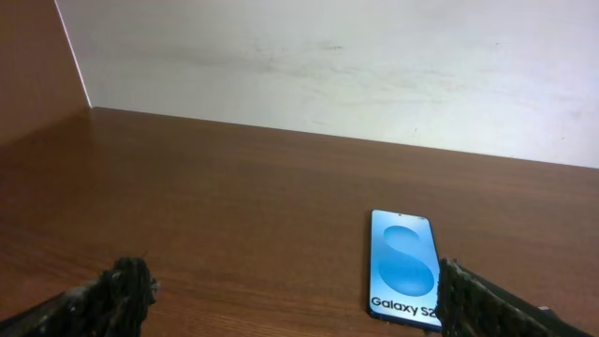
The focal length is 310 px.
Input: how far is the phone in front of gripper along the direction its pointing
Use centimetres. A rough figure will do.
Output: around 18 cm
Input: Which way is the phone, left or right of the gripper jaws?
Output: right
